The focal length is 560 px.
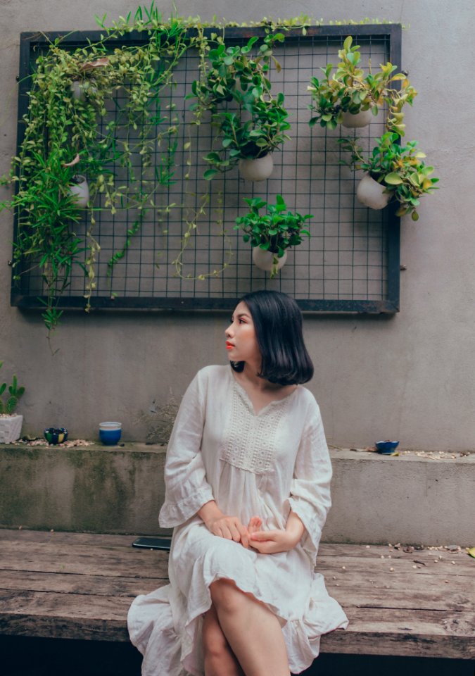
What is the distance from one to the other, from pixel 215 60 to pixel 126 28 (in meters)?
0.53

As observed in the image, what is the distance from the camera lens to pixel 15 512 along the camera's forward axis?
2600mm

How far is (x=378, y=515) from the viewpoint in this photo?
250 cm

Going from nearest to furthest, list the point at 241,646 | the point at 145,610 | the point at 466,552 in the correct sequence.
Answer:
the point at 241,646
the point at 145,610
the point at 466,552

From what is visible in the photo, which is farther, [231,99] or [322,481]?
[231,99]

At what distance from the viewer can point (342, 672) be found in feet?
7.77

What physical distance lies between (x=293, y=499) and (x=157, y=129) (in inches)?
74.0

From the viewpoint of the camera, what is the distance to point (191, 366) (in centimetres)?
276

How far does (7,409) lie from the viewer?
2771 mm

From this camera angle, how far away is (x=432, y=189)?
256 cm

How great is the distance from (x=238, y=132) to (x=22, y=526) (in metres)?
2.08

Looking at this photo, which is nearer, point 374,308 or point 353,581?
point 353,581

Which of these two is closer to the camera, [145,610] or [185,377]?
[145,610]

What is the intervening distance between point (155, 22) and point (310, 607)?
258 centimetres

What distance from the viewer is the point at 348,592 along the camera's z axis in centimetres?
201

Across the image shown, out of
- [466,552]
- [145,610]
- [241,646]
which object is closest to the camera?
[241,646]

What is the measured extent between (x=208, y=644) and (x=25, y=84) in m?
2.63

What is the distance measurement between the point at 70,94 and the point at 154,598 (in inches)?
88.9

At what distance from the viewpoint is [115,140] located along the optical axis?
8.89 feet

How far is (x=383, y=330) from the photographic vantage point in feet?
8.84

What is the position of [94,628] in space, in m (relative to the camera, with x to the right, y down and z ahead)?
(-0.46, 0.94, 1.81)

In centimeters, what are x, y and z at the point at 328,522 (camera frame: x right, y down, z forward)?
(41, 83, 252)

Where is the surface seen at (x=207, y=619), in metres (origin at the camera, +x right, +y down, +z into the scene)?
(-0.09, 0.83, 1.65)
